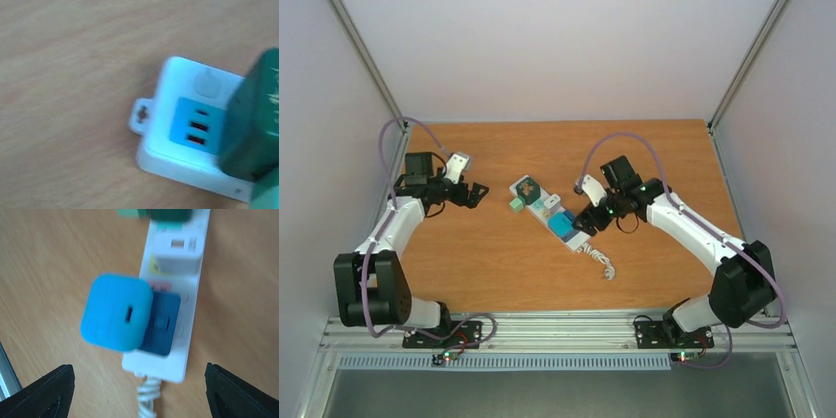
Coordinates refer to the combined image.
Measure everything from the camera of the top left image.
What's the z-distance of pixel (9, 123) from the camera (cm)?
26.9

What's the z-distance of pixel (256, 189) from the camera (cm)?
22.5

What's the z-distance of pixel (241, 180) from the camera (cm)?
24.2

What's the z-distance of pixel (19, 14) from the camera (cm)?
31.8

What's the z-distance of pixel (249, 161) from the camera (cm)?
21.5

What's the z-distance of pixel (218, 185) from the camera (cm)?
25.5

